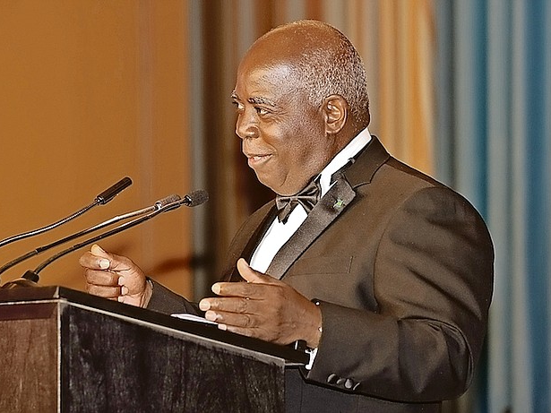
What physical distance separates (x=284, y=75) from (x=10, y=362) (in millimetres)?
1767

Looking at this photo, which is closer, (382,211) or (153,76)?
(382,211)

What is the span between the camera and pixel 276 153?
5023 millimetres

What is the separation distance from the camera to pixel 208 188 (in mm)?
9337

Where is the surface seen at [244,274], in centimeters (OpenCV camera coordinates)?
(-5, 11, 378)

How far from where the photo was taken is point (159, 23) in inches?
393

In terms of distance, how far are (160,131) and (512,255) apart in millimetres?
2879

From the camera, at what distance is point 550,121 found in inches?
289

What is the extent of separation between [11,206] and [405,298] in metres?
5.65

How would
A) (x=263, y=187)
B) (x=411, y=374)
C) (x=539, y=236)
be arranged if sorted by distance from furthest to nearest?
(x=263, y=187)
(x=539, y=236)
(x=411, y=374)

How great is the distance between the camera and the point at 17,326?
3316 millimetres

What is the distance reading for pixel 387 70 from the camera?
26.9 feet

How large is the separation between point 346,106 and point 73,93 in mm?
4956

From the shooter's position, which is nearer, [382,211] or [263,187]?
[382,211]

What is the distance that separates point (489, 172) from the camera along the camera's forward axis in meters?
7.52

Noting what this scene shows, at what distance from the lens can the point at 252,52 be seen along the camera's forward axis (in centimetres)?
508

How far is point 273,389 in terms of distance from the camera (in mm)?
3924

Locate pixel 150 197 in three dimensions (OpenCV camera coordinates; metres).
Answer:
(-0.53, -0.04, 9.85)

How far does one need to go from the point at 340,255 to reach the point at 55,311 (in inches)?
58.7

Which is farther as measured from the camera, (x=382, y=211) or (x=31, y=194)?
(x=31, y=194)

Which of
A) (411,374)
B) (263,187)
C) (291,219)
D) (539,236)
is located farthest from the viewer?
(263,187)

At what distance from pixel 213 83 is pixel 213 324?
5.81 m

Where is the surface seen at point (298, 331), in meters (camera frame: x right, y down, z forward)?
(0.04, 0.21, 3.88)
